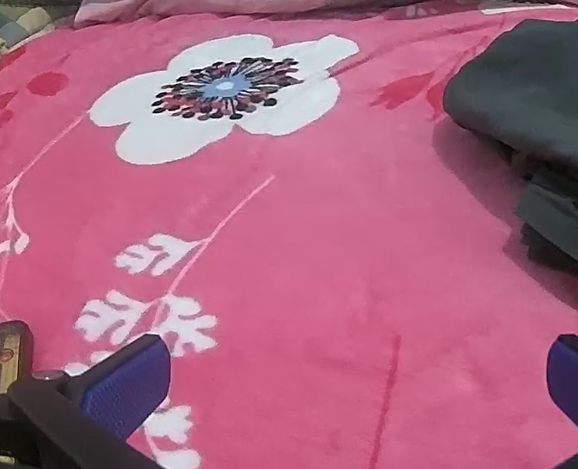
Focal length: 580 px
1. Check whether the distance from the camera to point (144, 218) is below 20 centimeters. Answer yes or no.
No
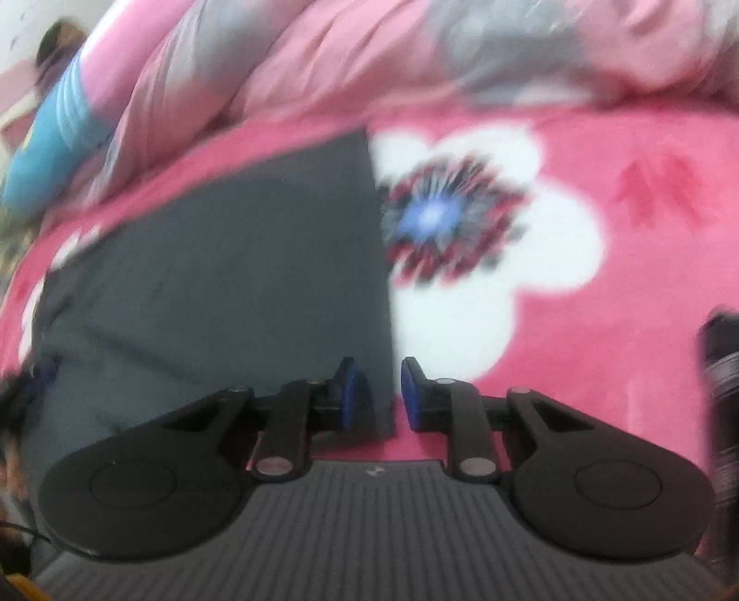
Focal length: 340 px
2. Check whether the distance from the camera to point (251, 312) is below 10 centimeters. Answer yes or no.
No
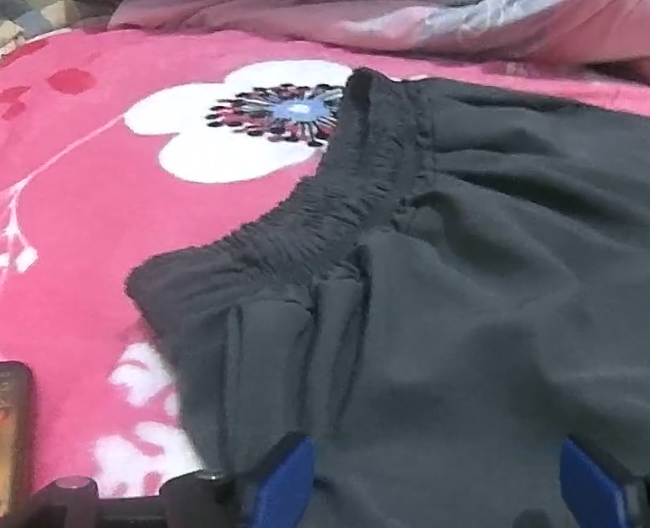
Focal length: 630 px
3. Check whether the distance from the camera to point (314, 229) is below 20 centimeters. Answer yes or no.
No
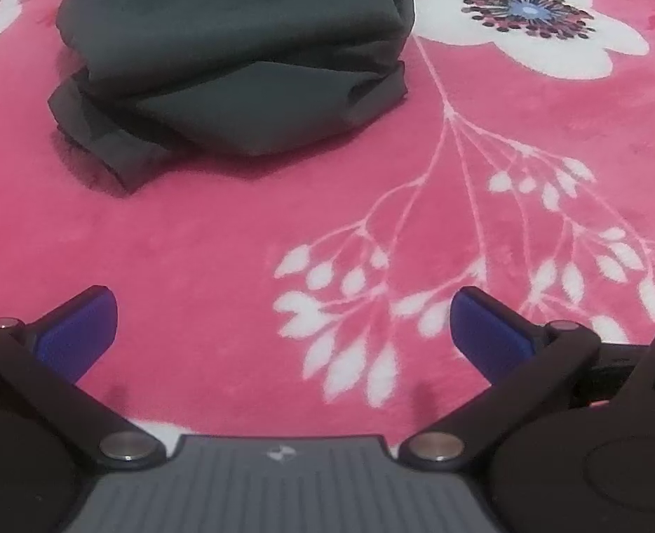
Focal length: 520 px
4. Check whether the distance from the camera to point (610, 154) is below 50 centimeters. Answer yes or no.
Yes
